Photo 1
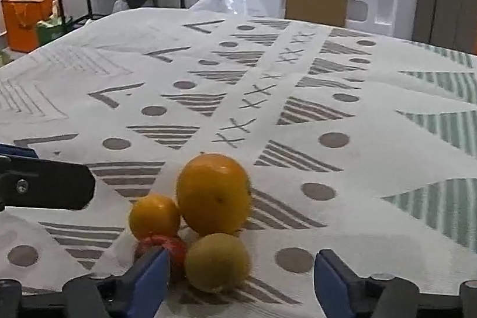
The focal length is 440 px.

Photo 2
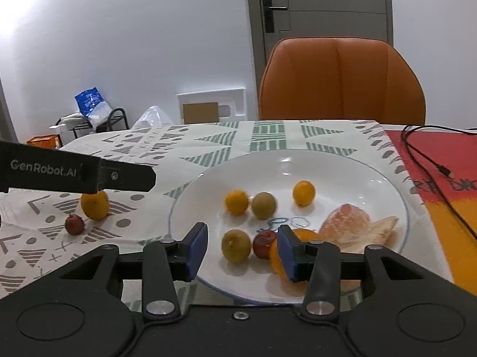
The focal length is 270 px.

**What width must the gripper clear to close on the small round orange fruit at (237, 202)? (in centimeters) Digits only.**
2.4

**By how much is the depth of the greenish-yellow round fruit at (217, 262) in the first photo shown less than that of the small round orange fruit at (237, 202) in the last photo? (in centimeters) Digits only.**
8.3

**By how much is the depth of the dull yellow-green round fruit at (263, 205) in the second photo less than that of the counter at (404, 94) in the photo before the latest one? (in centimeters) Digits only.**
6.1

